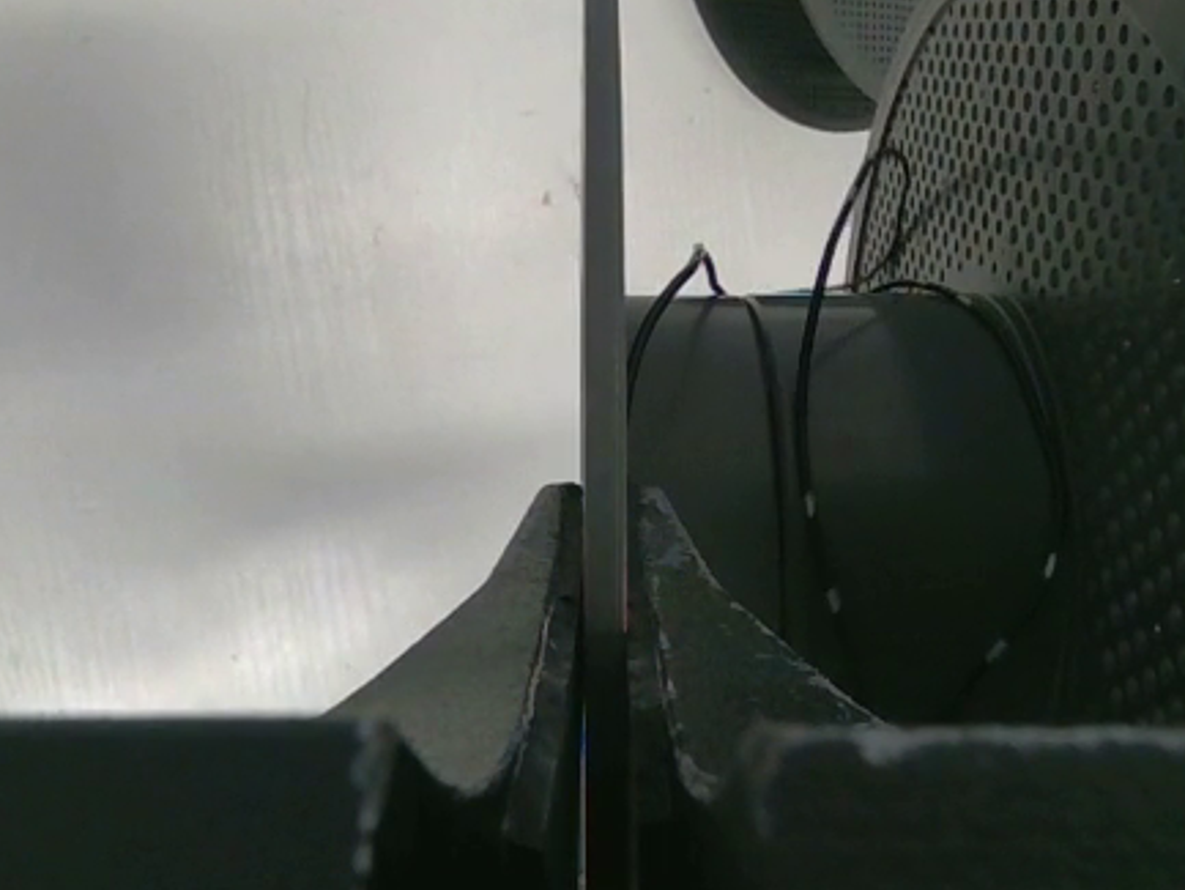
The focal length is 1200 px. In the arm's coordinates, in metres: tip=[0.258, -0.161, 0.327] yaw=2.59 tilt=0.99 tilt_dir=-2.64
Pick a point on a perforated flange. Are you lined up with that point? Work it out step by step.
Perforated flange: pixel (1109, 204)
Where the gripper would land if lowered vertically: (35, 394)
Gap right in the image ≈ 0.063 m
Gap up in the image ≈ 0.043 m
Image right, in the arm's axes = (cos(yaw), sin(yaw)) = (cos(2.59), sin(2.59)) = (-0.852, 0.524)
Image up, in the arm's axes = (-sin(yaw), cos(yaw)) = (-0.524, -0.852)
Move = gap right × image right + gap up × image up = 0.063 × (-0.852, 0.524) + 0.043 × (-0.524, -0.852) = (-0.076, -0.004) m
Goal = tip + move = (0.258, -0.161) + (-0.076, -0.004) = (0.182, -0.165) m
Length of the move = √((-0.076)² + (-0.004)²) = 0.076 m
Lined up (within 0.02 m)? 0.076 ≥ 0.02, so no
